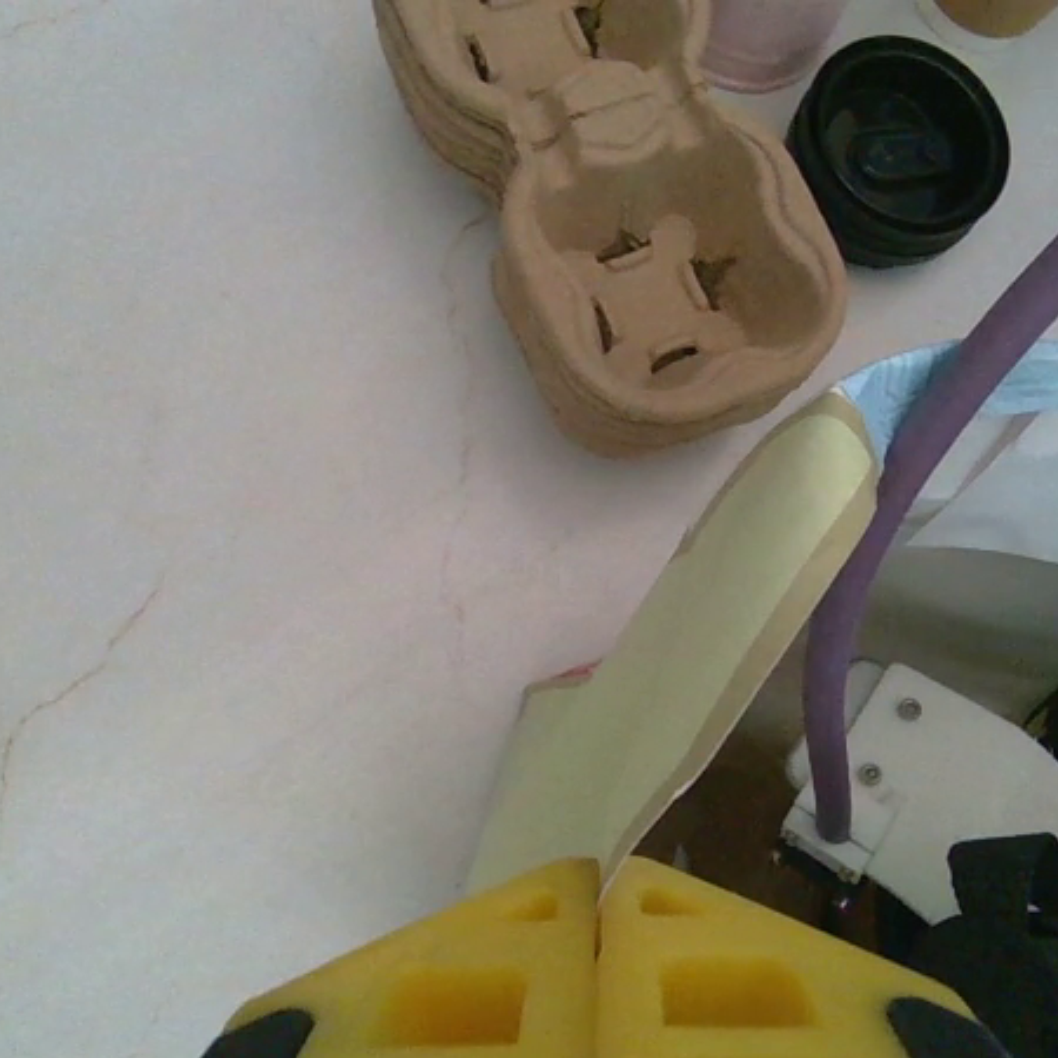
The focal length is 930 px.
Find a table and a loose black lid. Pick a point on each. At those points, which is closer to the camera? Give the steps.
Table: pixel (135, 424), depth ≈ 34.0 cm
Loose black lid: pixel (911, 144), depth ≈ 39.4 cm
Comparison: 34.0 < 39.4
Closer: table
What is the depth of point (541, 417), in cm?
36.9
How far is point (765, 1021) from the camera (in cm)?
7.2
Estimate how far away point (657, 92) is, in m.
0.31
